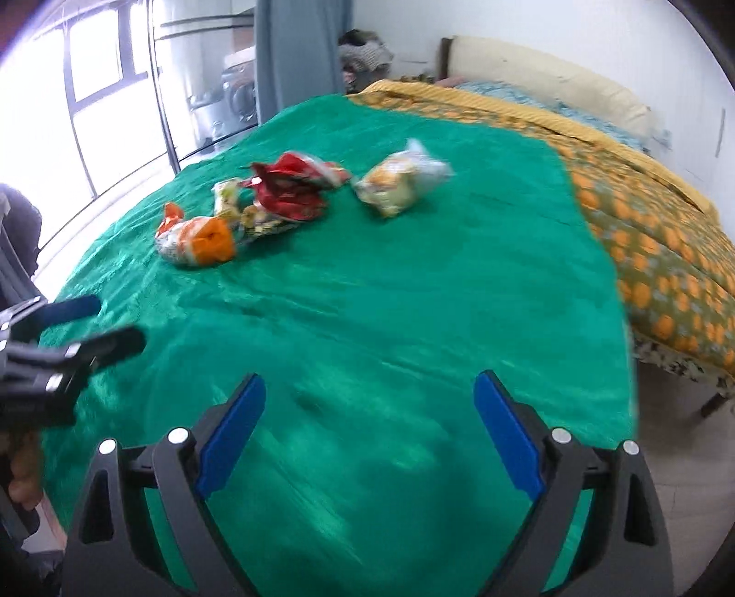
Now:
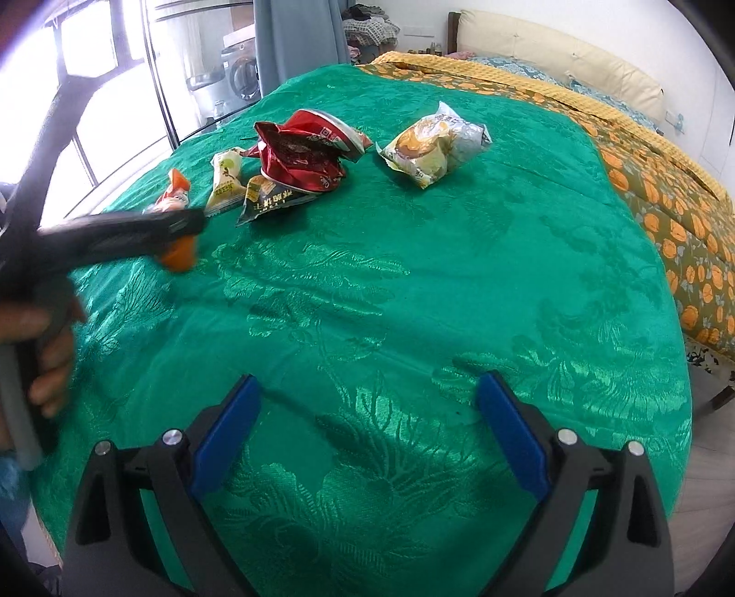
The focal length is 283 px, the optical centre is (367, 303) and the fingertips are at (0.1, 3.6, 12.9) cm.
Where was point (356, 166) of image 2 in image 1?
[336, 197]
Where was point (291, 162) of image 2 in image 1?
[279, 196]
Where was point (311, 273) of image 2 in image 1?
[295, 287]
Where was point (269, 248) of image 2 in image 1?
[261, 265]
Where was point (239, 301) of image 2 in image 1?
[236, 308]
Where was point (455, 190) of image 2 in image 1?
[421, 217]
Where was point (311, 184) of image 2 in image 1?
[296, 214]
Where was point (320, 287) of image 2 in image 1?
[302, 298]
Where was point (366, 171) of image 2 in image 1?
[344, 201]
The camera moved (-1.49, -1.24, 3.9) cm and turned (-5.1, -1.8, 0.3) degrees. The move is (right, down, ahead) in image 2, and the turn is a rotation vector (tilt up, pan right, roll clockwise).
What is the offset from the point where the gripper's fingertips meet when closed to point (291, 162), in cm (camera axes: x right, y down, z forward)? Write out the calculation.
In image 1: (279, 196)
Lens distortion: too large to triangulate
Estimated depth ≈ 17.1 cm
Right of the camera ≈ -5.2 cm
Down from the camera ≈ -9.6 cm
From the fingertips = (right, down, depth) − fingertips = (-5.2, -9.6, 17.1) − (0.1, 3.6, 12.9) = (-5.3, -13.2, 4.2) cm
Would closing now pinch that exact spot? no
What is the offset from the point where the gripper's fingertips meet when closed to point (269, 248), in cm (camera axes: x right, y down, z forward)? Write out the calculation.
In image 1: (261, 265)
Lens distortion: small
Without the rotation = (261, 265) rotated by (5.1, 1.8, -0.3) degrees = (269, 240)
Shift in y = 240 − 248 = -8 px, too small to triangulate
Estimated depth ≈ 16.6 cm
Right of the camera ≈ -6.1 cm
Down from the camera ≈ -3.4 cm
From the fingertips = (right, down, depth) − fingertips = (-6.1, -3.4, 16.6) − (0.1, 3.6, 12.9) = (-6.2, -7.0, 3.7) cm
Would closing now pinch that exact spot? no
